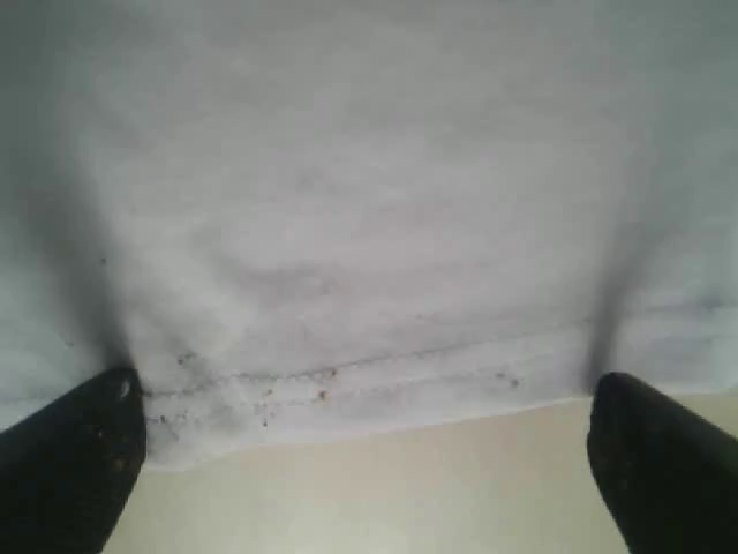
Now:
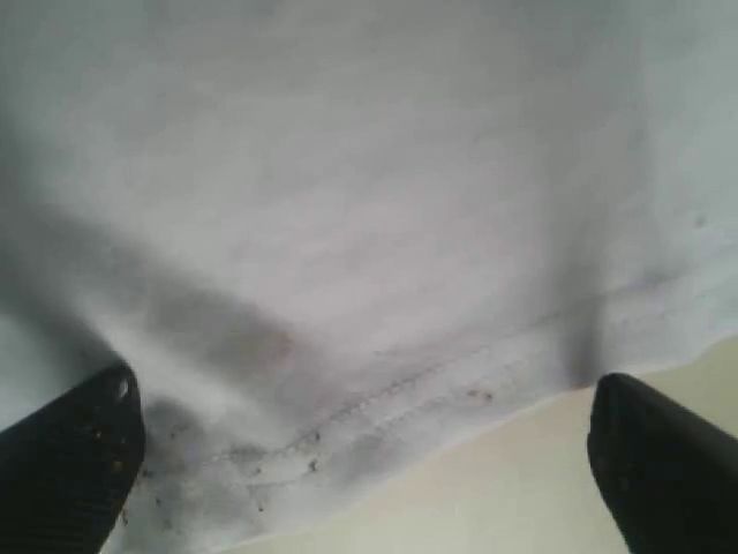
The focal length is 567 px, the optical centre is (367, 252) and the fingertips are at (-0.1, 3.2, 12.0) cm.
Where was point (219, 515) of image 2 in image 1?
[225, 427]
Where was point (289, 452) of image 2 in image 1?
[303, 379]
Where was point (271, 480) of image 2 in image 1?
[280, 400]
